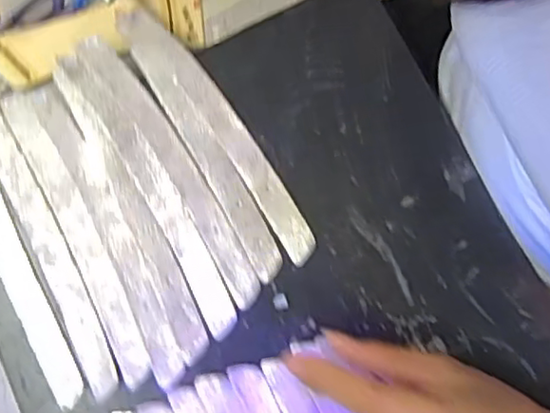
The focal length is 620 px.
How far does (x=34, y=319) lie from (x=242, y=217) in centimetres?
13.7

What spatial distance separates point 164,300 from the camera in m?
0.367

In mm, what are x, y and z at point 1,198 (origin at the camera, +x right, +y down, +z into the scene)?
(-167, -5, 367)

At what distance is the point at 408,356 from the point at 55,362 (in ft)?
0.650

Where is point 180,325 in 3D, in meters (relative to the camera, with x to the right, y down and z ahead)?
(-0.056, 0.067, 0.367)

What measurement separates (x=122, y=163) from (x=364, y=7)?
0.184 metres

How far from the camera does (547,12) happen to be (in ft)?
0.793

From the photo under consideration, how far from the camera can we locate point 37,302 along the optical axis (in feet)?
1.201

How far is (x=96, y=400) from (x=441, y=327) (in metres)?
0.203

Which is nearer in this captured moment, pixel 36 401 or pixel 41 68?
pixel 36 401

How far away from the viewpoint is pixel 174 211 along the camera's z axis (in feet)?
1.219

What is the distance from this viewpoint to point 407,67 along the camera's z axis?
39.0cm

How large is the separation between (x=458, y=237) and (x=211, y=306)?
152mm

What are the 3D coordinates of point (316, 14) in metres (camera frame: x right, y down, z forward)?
(0.027, -0.126, 0.396)

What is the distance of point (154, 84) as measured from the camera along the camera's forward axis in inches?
14.94

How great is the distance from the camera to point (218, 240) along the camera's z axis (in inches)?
14.66

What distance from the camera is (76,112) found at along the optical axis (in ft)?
1.230

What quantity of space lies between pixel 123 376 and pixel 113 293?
0.046 m

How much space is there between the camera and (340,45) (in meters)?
0.389
